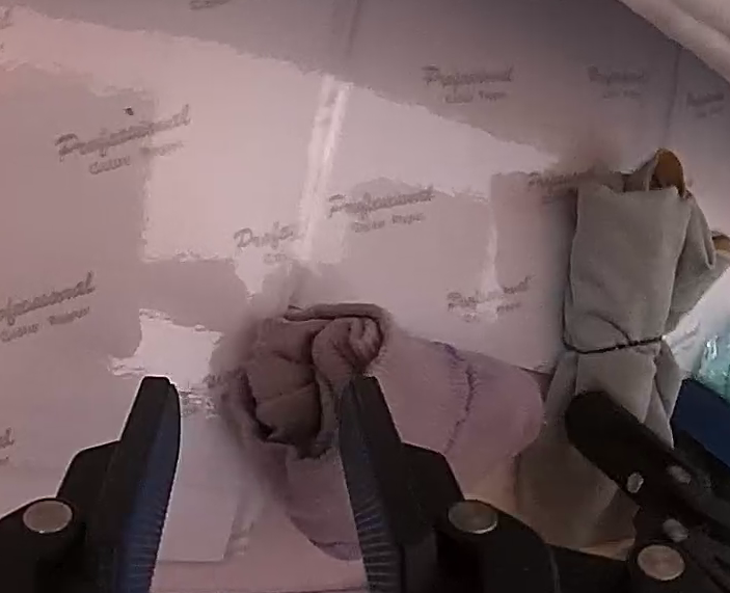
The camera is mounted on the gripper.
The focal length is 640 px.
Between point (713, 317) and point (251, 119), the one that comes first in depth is point (251, 119).
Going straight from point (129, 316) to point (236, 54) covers 9 cm.
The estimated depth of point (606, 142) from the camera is 25 cm.
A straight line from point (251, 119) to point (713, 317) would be 27 cm long.
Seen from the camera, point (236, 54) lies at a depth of 18 cm.
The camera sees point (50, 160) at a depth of 17 cm.
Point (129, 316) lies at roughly 19 cm from the camera.
